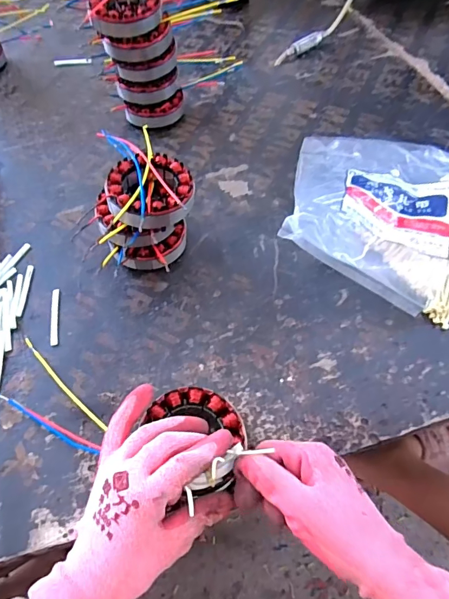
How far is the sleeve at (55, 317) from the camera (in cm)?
44.3
